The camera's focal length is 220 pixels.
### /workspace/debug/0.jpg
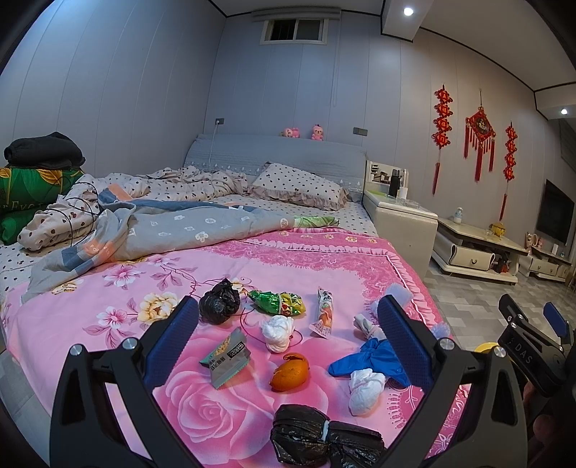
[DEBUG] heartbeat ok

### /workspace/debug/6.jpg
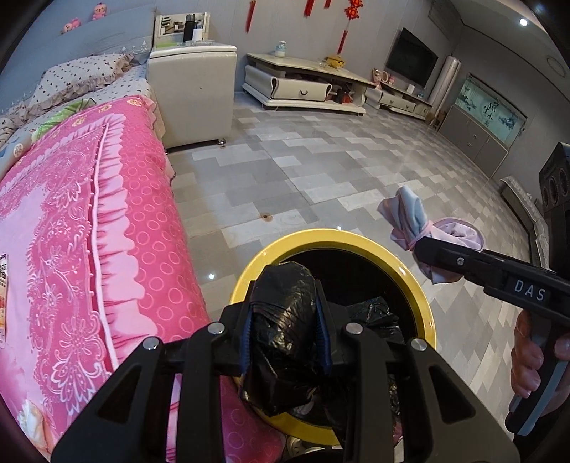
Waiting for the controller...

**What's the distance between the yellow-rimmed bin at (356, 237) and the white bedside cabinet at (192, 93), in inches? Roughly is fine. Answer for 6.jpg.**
42 inches

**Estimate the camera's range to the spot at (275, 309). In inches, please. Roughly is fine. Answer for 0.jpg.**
15 inches

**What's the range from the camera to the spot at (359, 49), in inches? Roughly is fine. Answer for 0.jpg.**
74 inches

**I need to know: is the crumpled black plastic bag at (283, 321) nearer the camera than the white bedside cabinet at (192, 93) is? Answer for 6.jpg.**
yep

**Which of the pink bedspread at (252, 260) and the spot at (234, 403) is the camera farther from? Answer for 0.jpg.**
the pink bedspread at (252, 260)

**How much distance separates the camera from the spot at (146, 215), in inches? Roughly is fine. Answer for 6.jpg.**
8 inches

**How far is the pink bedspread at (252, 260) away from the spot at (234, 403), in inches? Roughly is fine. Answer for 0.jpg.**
17 inches

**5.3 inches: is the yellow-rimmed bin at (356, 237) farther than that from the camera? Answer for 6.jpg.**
yep

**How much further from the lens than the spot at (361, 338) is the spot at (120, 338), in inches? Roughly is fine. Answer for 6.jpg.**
2 inches

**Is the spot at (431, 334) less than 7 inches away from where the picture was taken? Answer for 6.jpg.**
nope

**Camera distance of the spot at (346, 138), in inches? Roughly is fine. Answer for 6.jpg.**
65 inches

